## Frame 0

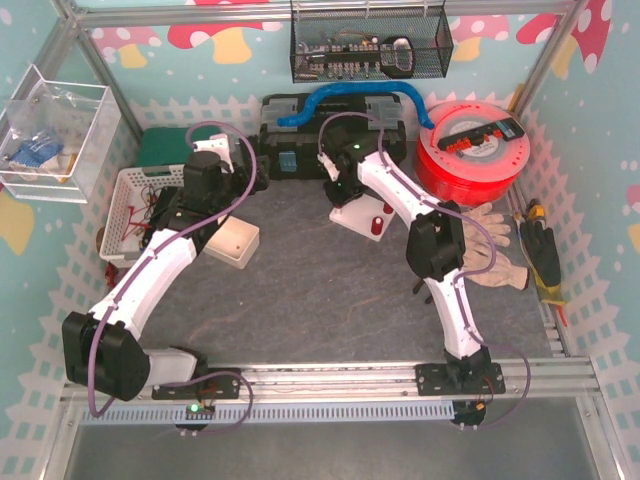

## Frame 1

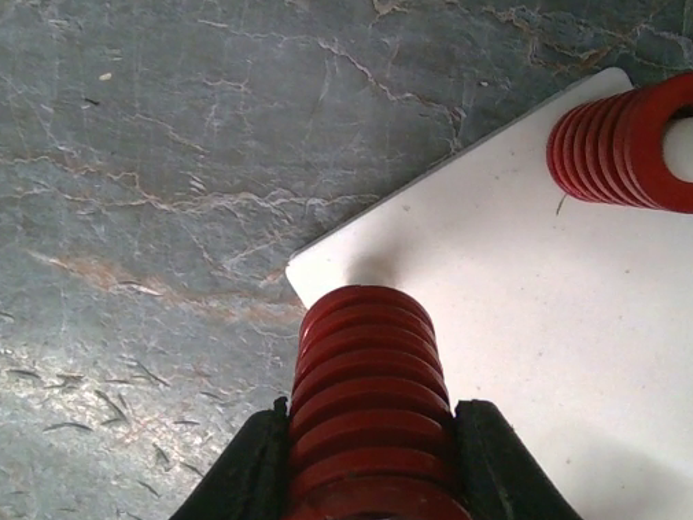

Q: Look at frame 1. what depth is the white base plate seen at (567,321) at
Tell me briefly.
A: The camera is 17.0 cm from the white base plate seen at (567,321).
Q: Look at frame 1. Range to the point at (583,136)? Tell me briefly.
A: Somewhere near 13.5 cm.
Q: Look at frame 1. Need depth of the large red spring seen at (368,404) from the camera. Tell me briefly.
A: 9.4 cm.
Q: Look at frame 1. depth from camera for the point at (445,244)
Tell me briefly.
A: Approximately 16.5 cm.
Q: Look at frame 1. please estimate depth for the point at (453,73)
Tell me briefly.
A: About 17.1 cm.
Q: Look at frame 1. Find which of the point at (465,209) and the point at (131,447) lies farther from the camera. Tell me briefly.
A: I think the point at (131,447).
